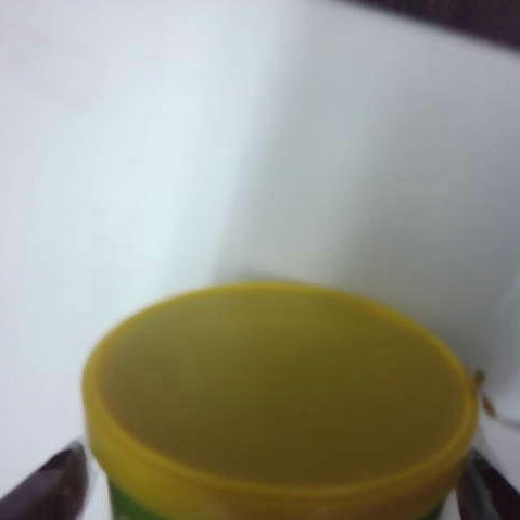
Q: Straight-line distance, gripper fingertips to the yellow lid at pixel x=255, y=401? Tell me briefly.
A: Around 10 mm to the yellow lid at pixel x=255, y=401.
